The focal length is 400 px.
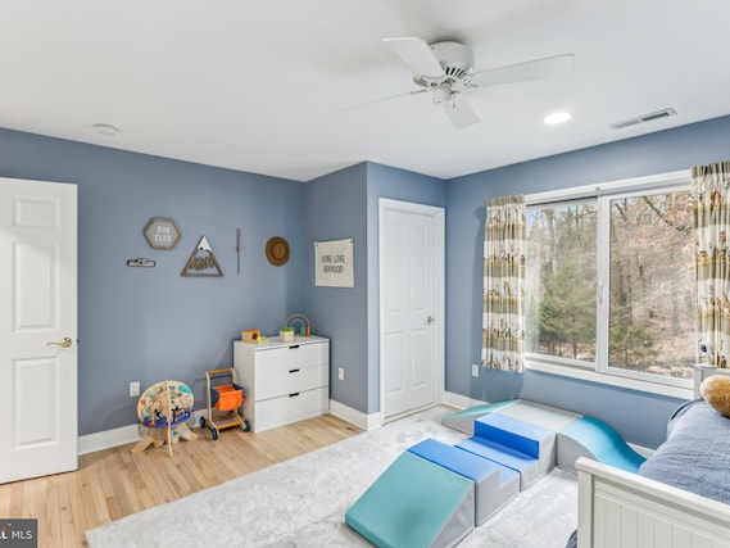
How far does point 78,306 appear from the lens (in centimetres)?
311

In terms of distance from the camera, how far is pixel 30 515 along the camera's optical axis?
7.51 feet

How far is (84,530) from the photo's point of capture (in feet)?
7.12

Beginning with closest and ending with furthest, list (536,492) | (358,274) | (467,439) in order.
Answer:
(536,492) < (467,439) < (358,274)

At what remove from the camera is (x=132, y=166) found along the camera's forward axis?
11.0ft

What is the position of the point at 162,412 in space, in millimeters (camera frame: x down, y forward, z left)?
(1123, 3201, 1645)

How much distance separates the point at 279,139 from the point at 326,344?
204cm

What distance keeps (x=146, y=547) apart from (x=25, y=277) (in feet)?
6.41

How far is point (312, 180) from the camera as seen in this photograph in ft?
14.4

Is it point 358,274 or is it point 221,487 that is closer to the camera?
point 221,487

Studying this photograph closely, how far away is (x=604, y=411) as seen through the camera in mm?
3193

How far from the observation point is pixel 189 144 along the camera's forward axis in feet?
10.4

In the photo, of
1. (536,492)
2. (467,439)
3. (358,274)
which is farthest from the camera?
(358,274)

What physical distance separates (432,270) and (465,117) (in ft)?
7.40

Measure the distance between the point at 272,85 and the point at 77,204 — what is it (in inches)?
76.3

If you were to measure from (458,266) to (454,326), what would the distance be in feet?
2.12

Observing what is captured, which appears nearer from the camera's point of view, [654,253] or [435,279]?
[654,253]

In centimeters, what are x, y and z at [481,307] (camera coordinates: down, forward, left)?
(34, 402, -117)

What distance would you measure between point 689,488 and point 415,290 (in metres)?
2.80

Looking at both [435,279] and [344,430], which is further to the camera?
[435,279]

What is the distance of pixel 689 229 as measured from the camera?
2.91 m

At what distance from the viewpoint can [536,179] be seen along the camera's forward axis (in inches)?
142

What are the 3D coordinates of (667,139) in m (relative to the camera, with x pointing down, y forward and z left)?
(-0.96, 2.87, -2.16)
